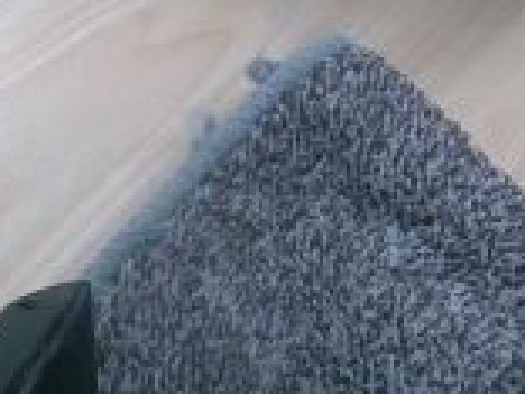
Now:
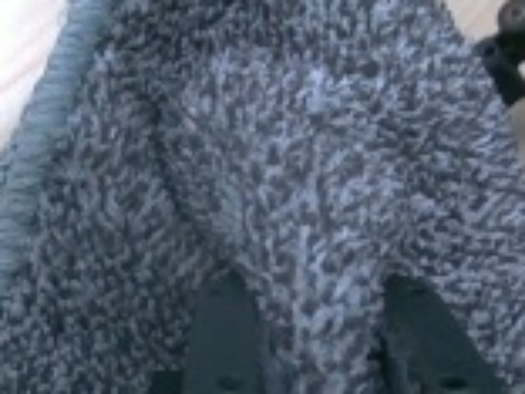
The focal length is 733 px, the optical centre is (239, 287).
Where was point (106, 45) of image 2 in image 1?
moved
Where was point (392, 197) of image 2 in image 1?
moved
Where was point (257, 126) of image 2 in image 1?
moved
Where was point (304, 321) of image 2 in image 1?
moved
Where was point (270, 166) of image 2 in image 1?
moved
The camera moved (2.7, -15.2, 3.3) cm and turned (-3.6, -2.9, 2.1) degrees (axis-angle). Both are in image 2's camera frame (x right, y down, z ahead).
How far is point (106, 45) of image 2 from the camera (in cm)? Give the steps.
In image 1: it moved, so can't triangulate
Depth by eye ≈ 10.3 cm
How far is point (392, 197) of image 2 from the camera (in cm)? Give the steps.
In image 1: it moved, so can't triangulate
Depth by eye ≈ 10.2 cm
